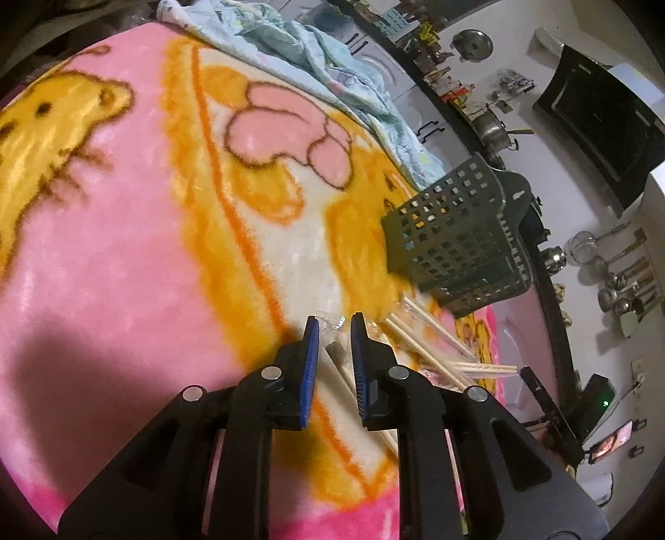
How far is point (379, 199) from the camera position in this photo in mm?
274

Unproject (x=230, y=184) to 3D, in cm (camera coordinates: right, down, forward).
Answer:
(-6.0, -4.7, 13.7)

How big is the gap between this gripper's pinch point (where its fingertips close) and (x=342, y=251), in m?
0.072

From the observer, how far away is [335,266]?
17.6 centimetres

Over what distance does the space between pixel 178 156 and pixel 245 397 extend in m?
0.128

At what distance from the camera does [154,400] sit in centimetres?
6.9

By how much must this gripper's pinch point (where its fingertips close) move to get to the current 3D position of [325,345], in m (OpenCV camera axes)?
(-0.003, 0.011, 0.009)

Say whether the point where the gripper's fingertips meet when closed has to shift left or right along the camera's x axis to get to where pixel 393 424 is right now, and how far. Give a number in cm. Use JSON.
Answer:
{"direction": "right", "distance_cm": 1.8}

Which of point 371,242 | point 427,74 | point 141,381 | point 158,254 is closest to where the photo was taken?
point 141,381

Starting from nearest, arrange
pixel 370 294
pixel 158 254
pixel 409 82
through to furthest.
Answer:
pixel 158 254, pixel 370 294, pixel 409 82

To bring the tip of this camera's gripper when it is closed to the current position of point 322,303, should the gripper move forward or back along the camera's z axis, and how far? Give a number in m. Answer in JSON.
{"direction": "forward", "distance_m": 0.023}

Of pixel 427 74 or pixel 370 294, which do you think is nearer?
pixel 370 294

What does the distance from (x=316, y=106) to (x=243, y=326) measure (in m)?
0.273

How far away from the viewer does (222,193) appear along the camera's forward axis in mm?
131

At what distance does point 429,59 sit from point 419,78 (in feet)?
1.574

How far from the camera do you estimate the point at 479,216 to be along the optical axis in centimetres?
17.1

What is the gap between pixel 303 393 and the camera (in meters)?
0.070

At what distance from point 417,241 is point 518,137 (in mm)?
1615

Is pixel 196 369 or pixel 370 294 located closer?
pixel 196 369

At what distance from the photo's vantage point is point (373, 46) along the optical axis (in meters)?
0.927

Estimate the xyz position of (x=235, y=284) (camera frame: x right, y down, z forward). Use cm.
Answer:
(-4.6, 1.0, 11.7)

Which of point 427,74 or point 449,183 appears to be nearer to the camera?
point 449,183

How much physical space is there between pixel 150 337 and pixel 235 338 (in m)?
0.039

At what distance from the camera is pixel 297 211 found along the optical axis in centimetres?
17.0

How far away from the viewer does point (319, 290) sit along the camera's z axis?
0.155 m

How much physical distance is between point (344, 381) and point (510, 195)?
0.258m

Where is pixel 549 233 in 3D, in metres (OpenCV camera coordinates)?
(0.740, -0.105, 0.633)
